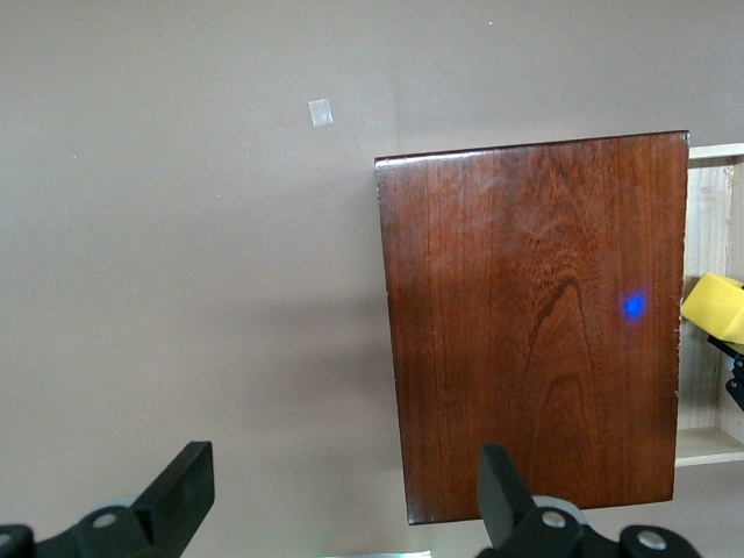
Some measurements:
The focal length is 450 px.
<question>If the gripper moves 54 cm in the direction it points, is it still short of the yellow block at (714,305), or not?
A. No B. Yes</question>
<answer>A. No</answer>
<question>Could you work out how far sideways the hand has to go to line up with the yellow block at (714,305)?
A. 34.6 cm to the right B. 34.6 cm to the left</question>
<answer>A. 34.6 cm to the right</answer>
